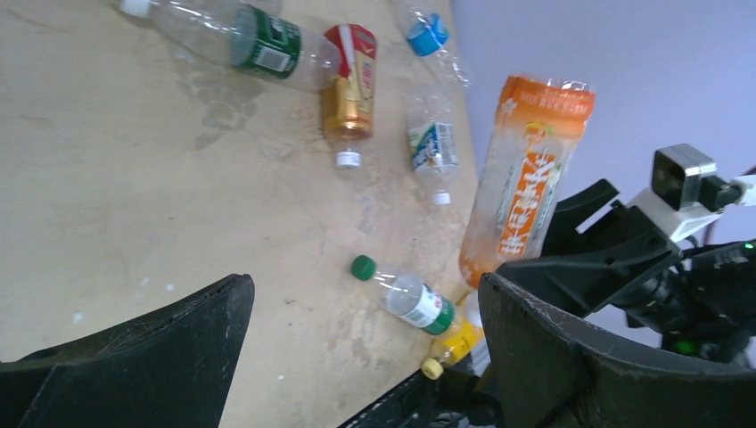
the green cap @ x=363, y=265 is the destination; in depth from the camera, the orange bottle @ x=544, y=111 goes farther
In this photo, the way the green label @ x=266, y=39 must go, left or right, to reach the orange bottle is right.
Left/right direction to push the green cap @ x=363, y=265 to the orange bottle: right.
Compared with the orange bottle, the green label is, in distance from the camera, farther.
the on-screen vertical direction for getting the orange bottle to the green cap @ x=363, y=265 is down
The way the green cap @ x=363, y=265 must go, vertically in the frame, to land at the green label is up.
